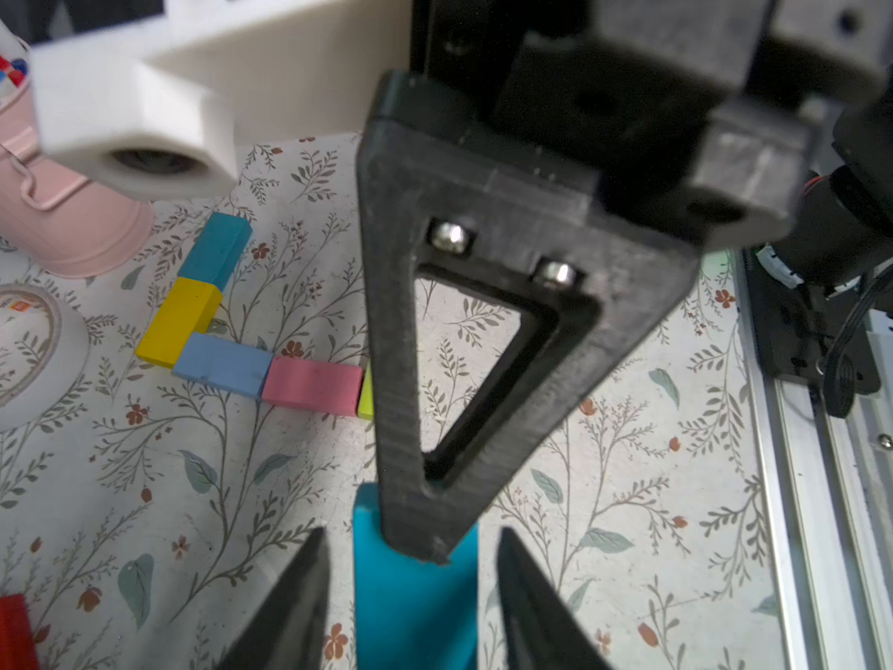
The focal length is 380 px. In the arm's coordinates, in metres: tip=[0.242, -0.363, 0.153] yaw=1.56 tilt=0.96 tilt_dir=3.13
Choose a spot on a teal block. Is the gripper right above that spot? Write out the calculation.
Teal block: pixel (413, 610)
Where the gripper would land: (410, 546)
Gap right in the image ~ 0.001 m
Gap up in the image ~ -0.012 m
Image right, in the arm's axes = (cos(yaw), sin(yaw)) = (cos(1.56), sin(1.56)) = (0.011, 1.000)
Image up, in the arm's axes = (-sin(yaw), cos(yaw)) = (-1.000, 0.011)
Move = gap right * image right + gap up * image up = 0.001 * (0.011, 1.000) + (-0.012) * (-1.000, 0.011) = (0.012, 0.001) m
Goal = tip + move = (0.242, -0.363) + (0.012, 0.001) = (0.254, -0.362) m
Distance to move = sqrt(0.012**2 + 0.001**2) = 0.012 m
Lined up (within 0.02 m)? 0.012 < 0.02, so yes
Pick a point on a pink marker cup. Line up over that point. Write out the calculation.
Pink marker cup: pixel (20, 191)
Where the gripper would land: (410, 546)
Gap right in the image ~ -0.231 m
Gap up in the image ~ 0.175 m
Image right, in the arm's axes = (cos(yaw), sin(yaw)) = (cos(1.56), sin(1.56)) = (0.011, 1.000)
Image up, in the arm's axes = (-sin(yaw), cos(yaw)) = (-1.000, 0.011)
Move = gap right * image right + gap up * image up = -0.231 * (0.011, 1.000) + 0.175 * (-1.000, 0.011) = (-0.178, -0.229) m
Goal = tip + move = (0.242, -0.363) + (-0.178, -0.229) = (0.064, -0.592) m
Distance to move = sqrt((-0.178)**2 + (-0.229)**2) = 0.290 m
Lined up before moving (within 0.02 m)? 0.290 >= 0.02, so no
